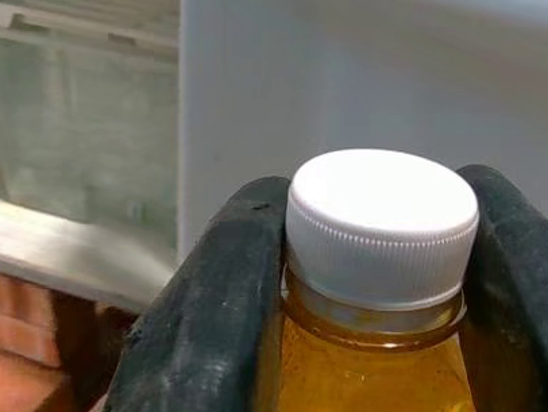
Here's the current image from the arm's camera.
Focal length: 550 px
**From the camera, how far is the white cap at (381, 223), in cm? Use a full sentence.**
From where the picture was taken, the white cap at (381, 223) is about 6.9 centimeters away.

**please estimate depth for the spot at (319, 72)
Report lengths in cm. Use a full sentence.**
The spot at (319, 72) appears at a camera distance of 23.0 centimeters.

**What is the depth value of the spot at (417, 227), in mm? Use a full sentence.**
In camera coordinates, the spot at (417, 227) has a depth of 69 millimeters.

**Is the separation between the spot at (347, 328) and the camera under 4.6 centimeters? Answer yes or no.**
No

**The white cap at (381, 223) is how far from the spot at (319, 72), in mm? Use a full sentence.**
Between the spot at (319, 72) and the white cap at (381, 223), the distance is 172 millimeters.

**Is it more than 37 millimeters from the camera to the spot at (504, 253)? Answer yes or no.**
Yes

